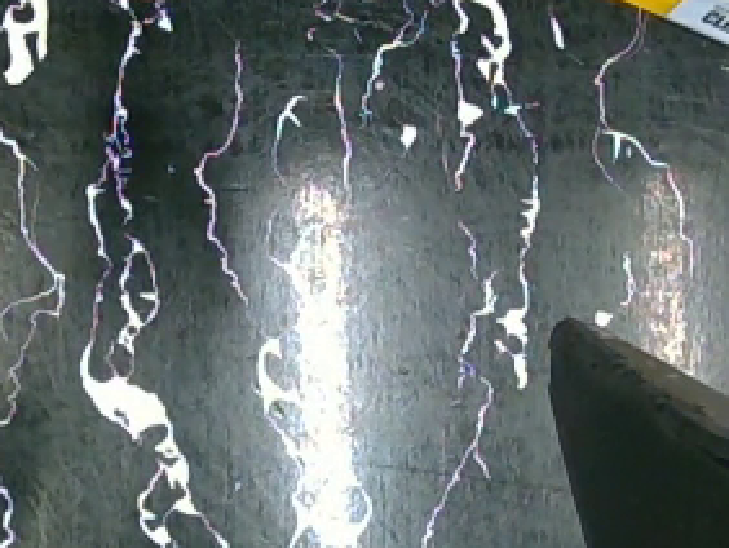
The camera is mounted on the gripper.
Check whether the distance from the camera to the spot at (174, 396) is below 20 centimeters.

No

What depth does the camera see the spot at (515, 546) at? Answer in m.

About 0.348 meters

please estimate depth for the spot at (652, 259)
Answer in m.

About 0.346 meters

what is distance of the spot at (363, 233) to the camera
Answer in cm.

About 32.2 centimeters

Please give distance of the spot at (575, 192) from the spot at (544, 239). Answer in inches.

About 0.7 inches

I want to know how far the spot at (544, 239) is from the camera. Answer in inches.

About 13.2 inches

